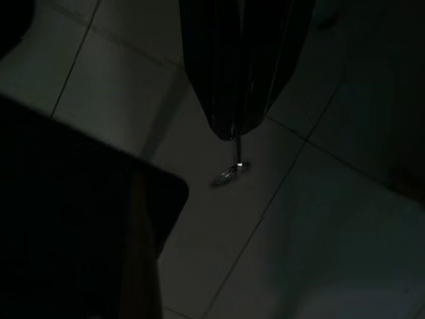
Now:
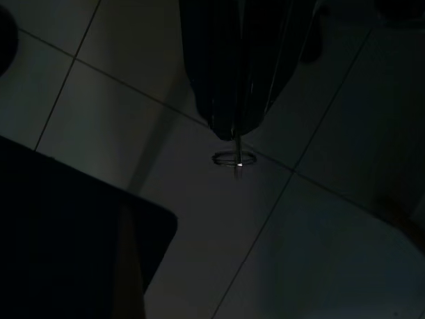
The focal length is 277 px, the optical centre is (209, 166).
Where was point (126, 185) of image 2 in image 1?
[139, 153]
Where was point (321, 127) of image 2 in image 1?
[336, 95]
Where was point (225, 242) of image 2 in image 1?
[236, 212]
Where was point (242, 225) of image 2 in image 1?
[253, 195]
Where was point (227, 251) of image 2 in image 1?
[238, 221]
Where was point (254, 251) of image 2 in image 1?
[265, 221]
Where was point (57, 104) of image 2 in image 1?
[72, 71]
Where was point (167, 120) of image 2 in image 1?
[179, 87]
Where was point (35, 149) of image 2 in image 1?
[52, 113]
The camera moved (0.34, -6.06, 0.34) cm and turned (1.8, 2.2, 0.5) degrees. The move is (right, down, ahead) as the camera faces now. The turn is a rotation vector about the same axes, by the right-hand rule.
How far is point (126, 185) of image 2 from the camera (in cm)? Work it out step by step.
Match in image 1: (139, 153)
Lens distortion: small
Without the rotation = (139, 153) rotated by (-1.8, -2.2, -0.5) degrees = (128, 162)
Shift in y = 162 - 185 = -23 px
Pixels from centre = 162 - 166 = -4 px
Depth = (focal length * move down - pixels from centre * move ahead) / shift = (277 * (-6.06) - (-4) * 0.34) / (-23) = (-1678.62 - (-1.36)) / (-23) = -1677.26 / (-23) = 72.9 cm
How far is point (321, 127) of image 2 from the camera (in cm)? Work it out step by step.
Match in image 1: (336, 95)
Lens distortion: small
Without the rotation = (336, 95) rotated by (-1.8, -2.2, -0.5) degrees = (322, 104)
Shift in y = 104 - 127 = -23 px
Pixels from centre = 104 - 166 = -62 px
Depth = (focal length * move down - pixels from centre * move ahead) / shift = (277 * (-6.06) - (-62) * 0.34) / (-23) = (-1678.62 - (-21.08)) / (-23) = -1657.54 / (-23) = 72.1 cm
